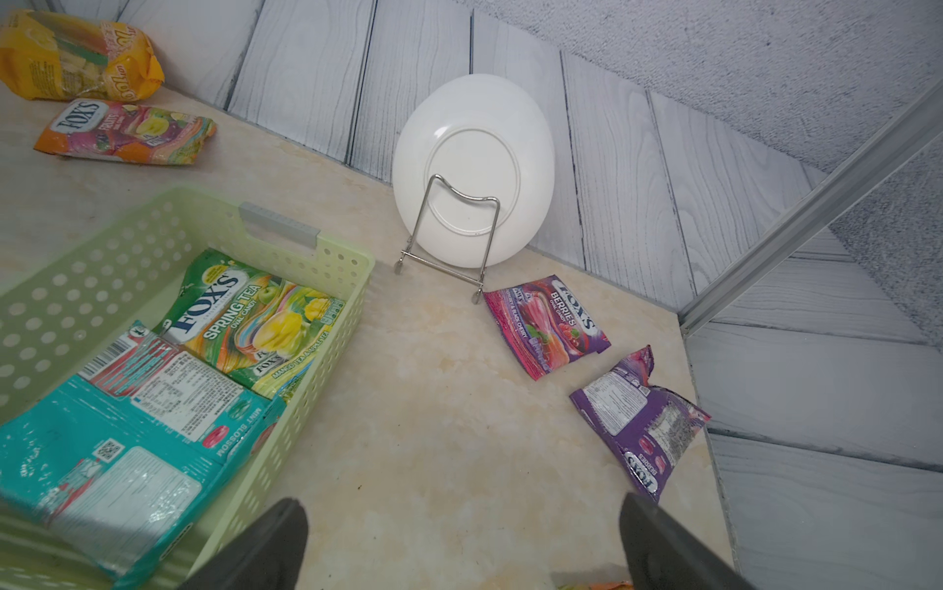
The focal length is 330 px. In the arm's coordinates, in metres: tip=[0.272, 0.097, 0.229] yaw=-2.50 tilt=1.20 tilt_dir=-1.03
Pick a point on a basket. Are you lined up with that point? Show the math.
Basket: at (351, 258)
Going straight down, the gripper lands at: (391, 579)
Gap right in the image ≈ -0.086 m
Gap up in the image ≈ 0.240 m
Image right, in the arm's axes = (cos(yaw), sin(yaw)) = (cos(-2.50), sin(-2.50)) = (-0.801, -0.598)
Image up, in the arm's axes = (-sin(yaw), cos(yaw)) = (0.598, -0.801)
Move = gap right × image right + gap up × image up = -0.086 × (-0.801, -0.598) + 0.240 × (0.598, -0.801) = (0.212, -0.141) m
Goal = tip + move = (0.272, 0.097) + (0.212, -0.141) = (0.484, -0.044) m
Distance to move = √(0.212² + (-0.141)²) = 0.255 m
Lined up (within 0.02 m)? 0.255 ≥ 0.02, so no
